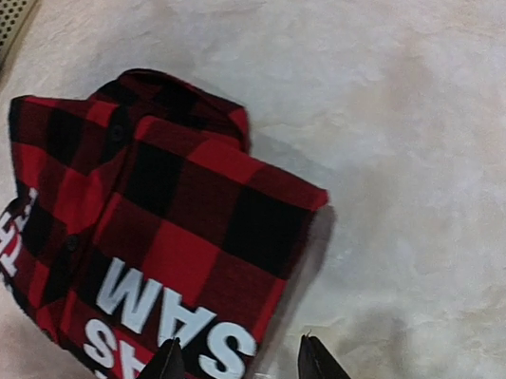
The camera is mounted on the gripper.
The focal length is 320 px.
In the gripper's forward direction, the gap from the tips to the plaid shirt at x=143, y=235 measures 9.9 cm.
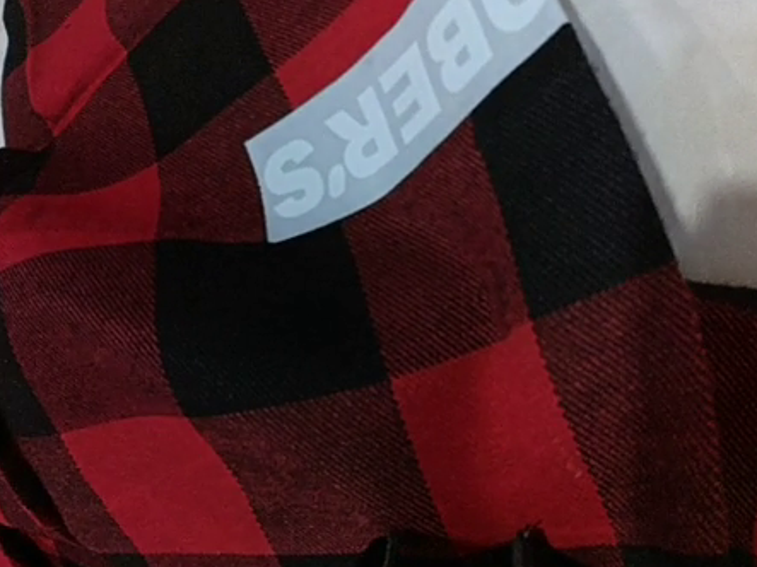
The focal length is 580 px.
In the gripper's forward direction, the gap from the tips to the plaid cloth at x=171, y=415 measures 1.6 cm.
